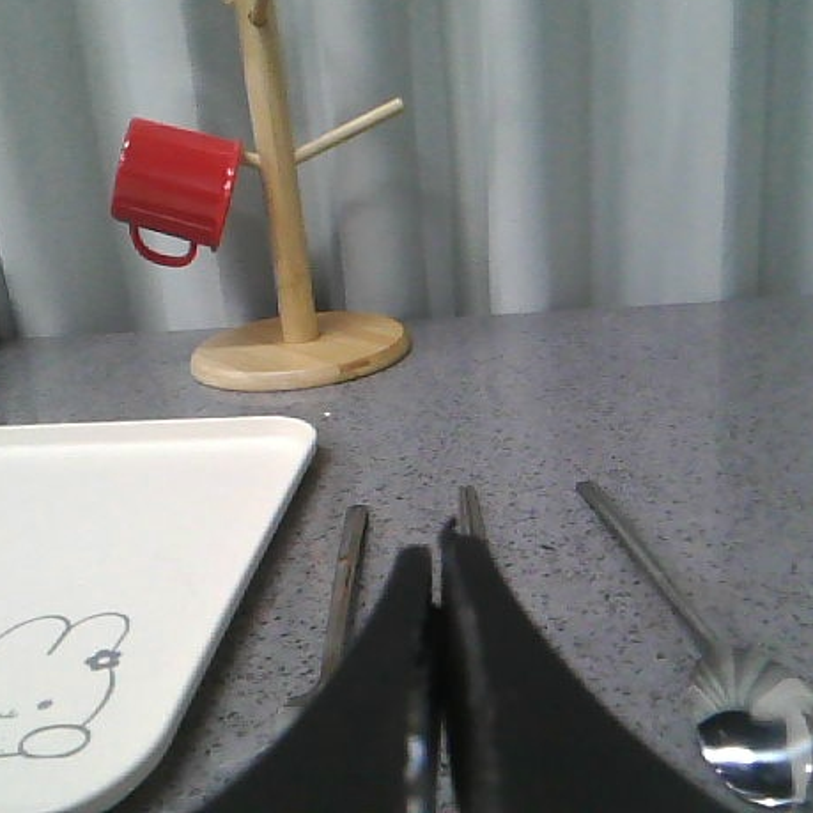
Distance from the jaw tips to the spoon at column 751, row 732 along the approach axis? -> Approx. 9.0 centimetres
Compute the depth of the chopsticks at column 346, row 565 in camera coordinates. -> Approx. 34.0 centimetres
how far up or down should you move the gripper, in its own frame, to line up on the spoon at column 751, row 732? -> Down by 10.4 centimetres
Exercise: find the lateral displacement from the fingertips to the spoon at column 751, row 732. -> Right by 8.4 centimetres
Find the left/right offset of the chopsticks at column 346, row 565 relative to the tips of the gripper. -> Left by 3.6 centimetres
